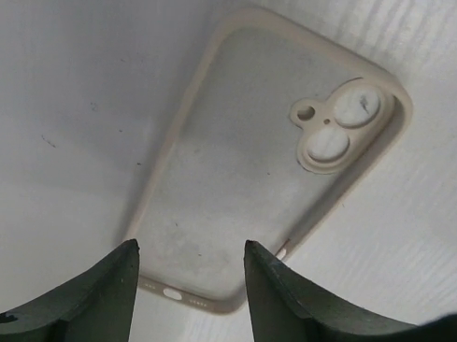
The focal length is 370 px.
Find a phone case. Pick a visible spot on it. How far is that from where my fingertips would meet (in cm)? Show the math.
Where the fingertips would meet: pixel (190, 248), depth ≈ 14.9 cm
Phone case: pixel (284, 116), depth ≈ 13.8 cm
Ahead = object depth - fingertip depth = 13.8 - 14.9 = -1.1 cm
Right of the fingertips ≈ 3.6 cm
Down from the fingertips ≈ -5.1 cm
Distance = √(ahead² + right² + down²) = √((-1.1)² + 3.6² + (-5.1)²) = 6.3 cm
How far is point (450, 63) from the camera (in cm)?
11.9
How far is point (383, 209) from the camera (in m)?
0.16
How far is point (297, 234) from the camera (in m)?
0.18
